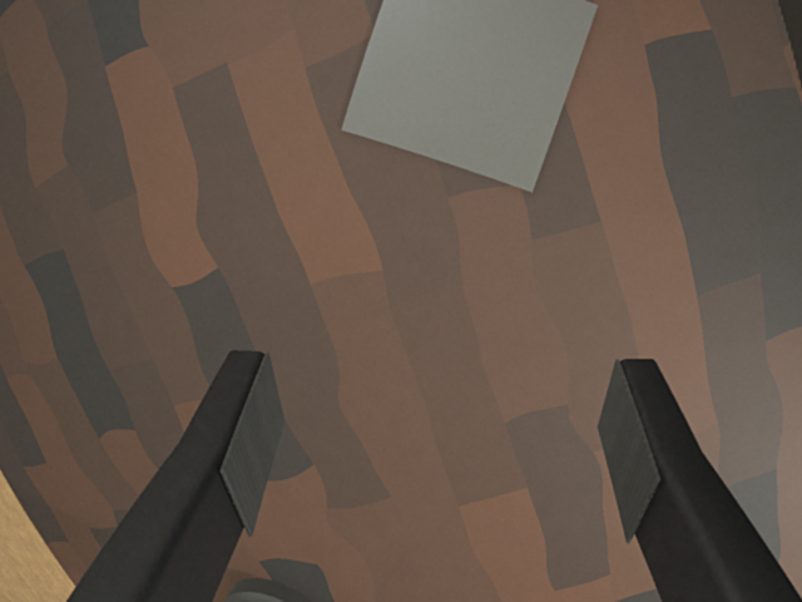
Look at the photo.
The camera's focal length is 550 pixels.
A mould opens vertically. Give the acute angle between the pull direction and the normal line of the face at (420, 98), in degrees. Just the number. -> 0
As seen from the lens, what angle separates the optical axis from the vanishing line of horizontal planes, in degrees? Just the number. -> 70
